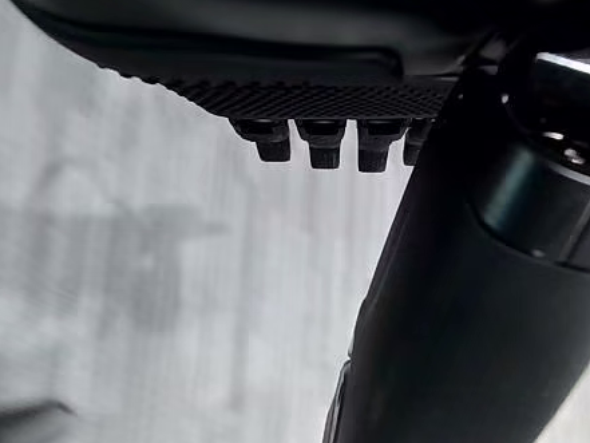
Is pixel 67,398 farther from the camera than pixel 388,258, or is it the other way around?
I'd go with pixel 67,398.

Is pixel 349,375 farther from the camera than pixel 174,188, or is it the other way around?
I'd go with pixel 174,188.

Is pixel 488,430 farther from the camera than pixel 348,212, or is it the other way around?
I'd go with pixel 348,212.

